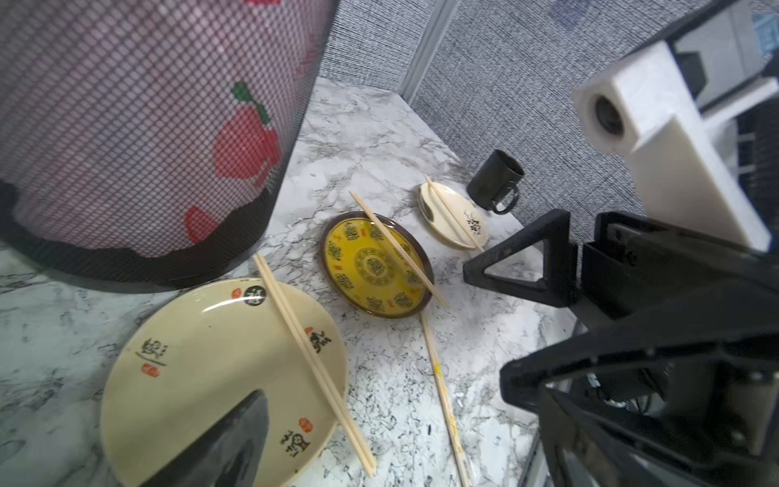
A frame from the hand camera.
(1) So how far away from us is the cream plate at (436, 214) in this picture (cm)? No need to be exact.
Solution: approx. 48 centimeters
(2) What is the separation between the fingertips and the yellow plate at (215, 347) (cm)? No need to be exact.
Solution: approx. 18 centimeters
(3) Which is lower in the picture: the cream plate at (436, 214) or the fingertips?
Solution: the fingertips
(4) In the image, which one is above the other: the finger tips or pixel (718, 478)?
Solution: the finger tips
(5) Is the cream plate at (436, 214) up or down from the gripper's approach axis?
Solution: down
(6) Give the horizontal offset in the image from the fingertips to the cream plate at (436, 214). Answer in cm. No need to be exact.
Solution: right 7 centimeters
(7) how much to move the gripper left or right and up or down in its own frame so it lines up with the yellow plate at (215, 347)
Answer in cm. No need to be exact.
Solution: left 14 centimeters, then down 7 centimeters
